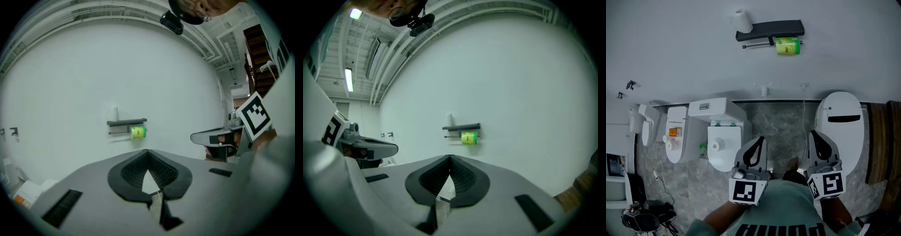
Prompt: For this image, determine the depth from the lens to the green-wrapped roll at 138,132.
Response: 48.1 cm

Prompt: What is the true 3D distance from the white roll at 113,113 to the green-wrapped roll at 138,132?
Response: 22.2 cm

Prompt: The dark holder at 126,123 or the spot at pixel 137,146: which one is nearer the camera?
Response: the dark holder at 126,123

